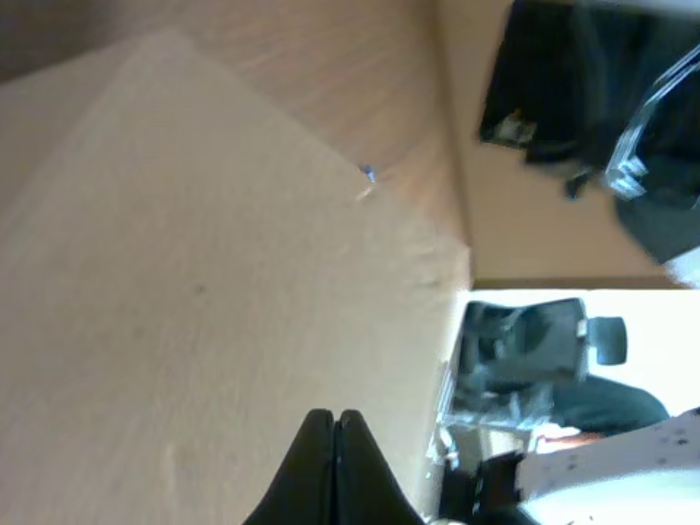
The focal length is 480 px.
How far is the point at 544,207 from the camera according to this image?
95.0 cm

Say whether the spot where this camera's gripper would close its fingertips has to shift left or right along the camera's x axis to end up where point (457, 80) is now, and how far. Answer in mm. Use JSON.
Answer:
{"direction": "right", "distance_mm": 197}

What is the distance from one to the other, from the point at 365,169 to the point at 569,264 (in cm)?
66.3

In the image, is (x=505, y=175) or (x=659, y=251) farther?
(x=505, y=175)

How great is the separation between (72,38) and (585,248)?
3.186ft

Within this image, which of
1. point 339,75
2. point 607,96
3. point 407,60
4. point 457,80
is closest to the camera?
point 607,96

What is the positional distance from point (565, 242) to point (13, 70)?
978 millimetres

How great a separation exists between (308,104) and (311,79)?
25 millimetres

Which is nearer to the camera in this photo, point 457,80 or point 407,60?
point 407,60

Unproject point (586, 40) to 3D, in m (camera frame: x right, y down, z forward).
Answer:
(0.080, -0.075, 0.160)

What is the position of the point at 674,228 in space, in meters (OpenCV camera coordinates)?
(0.189, -0.020, 0.276)

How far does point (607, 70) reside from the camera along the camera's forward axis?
0.490ft

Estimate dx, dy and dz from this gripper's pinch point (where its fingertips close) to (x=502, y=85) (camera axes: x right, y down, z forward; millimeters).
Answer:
(66, -108, 103)

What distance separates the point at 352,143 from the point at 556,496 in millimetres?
409

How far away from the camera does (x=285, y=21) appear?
0.39m

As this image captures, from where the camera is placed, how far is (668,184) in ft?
0.64

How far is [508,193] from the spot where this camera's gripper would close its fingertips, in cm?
94.0

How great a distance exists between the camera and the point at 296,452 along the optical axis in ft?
0.24

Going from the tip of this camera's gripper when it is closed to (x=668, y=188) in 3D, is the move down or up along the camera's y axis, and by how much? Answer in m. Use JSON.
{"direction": "up", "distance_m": 0.064}

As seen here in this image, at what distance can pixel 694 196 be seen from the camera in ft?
0.63

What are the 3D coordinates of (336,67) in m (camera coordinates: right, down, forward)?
(-0.014, -0.192, 0.465)

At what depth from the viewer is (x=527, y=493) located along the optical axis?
487 mm

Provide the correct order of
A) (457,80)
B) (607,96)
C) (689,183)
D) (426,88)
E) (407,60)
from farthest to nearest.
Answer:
(457,80), (426,88), (407,60), (689,183), (607,96)

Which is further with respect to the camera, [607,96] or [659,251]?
[659,251]

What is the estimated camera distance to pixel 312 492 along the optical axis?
0.204 ft

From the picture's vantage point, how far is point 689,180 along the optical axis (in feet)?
0.62

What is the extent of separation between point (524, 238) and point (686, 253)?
2.434 ft
